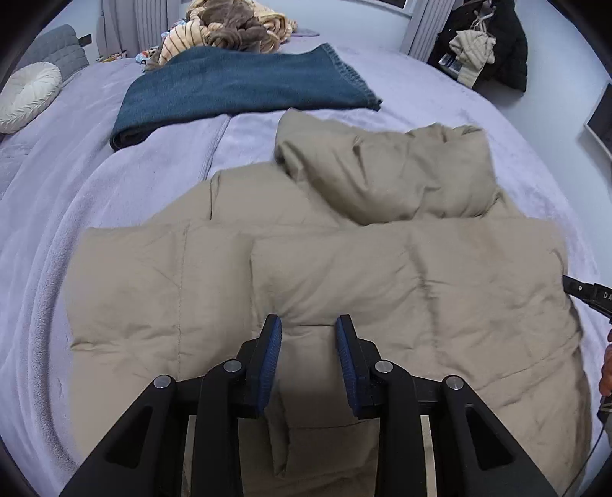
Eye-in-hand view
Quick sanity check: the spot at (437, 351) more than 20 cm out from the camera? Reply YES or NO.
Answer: NO
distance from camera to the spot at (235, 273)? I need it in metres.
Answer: 0.123 m
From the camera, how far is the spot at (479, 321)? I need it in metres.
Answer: 0.118 m
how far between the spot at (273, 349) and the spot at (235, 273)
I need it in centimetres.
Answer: 5.0 cm
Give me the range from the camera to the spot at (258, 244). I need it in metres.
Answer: 0.133 m
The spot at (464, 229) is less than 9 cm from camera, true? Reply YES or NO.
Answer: NO
